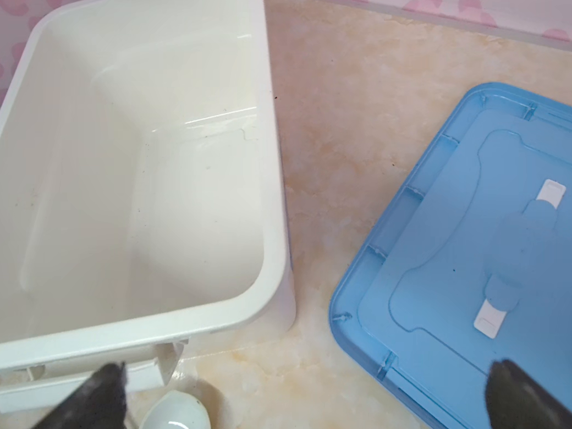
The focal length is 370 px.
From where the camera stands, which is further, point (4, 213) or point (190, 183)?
point (190, 183)

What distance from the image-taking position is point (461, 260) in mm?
349

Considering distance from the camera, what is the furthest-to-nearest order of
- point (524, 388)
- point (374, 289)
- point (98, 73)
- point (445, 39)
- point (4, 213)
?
1. point (445, 39)
2. point (98, 73)
3. point (374, 289)
4. point (4, 213)
5. point (524, 388)

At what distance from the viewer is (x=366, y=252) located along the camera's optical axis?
0.371 meters

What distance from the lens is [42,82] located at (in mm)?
347

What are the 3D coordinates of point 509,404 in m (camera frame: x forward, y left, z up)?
(0.086, -0.051, -0.040)

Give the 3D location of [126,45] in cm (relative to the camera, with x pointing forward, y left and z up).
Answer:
(38.9, 17.0, 17.0)

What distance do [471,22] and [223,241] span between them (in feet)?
1.444

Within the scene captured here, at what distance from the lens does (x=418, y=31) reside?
489 millimetres

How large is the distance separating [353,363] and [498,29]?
1.457 ft

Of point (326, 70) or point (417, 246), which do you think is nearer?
point (417, 246)

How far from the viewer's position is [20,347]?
8.74 inches

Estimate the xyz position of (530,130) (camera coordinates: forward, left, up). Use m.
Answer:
(0.385, -0.269, 0.087)

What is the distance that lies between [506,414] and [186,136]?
0.457m

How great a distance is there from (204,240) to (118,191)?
0.379 feet

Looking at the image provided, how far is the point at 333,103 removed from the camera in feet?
1.523

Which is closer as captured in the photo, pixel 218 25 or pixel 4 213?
pixel 4 213

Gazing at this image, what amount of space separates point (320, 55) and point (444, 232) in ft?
0.958

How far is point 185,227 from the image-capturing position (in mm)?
432

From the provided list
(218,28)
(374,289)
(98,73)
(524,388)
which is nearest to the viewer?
(524,388)

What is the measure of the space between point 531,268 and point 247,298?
27.6 cm

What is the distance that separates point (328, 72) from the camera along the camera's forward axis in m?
0.489

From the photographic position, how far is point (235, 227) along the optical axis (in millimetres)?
417
